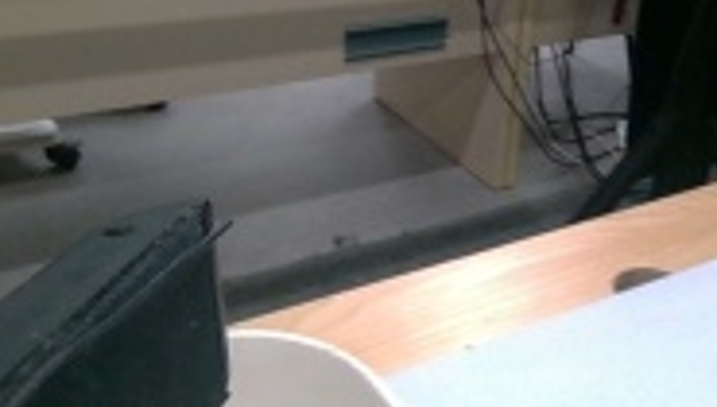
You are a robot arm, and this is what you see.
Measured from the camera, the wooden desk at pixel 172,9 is 1.37 m away.
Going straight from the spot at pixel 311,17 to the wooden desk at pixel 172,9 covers 0.23 m.
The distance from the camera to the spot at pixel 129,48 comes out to 1.37 m.
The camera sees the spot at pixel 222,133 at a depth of 2.01 m.
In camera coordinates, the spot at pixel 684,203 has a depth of 0.59 m.
